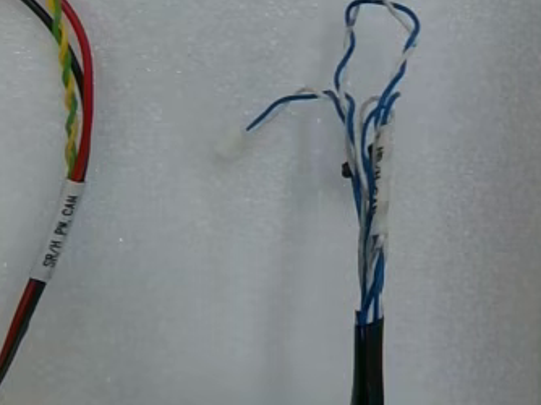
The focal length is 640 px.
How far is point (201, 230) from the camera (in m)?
0.150
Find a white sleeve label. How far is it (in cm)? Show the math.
Pixel: (46, 263)
Edges: (39, 281), (75, 184)
Apparent size = √((75 - 39)² + (281 - 184)²) = 103 px
True size ≈ 2.4 cm
Depth = focal length · true size / apparent size = 640 · 2.4 / 103 = 14.9 cm
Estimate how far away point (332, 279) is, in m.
0.160
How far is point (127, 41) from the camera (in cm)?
13.8
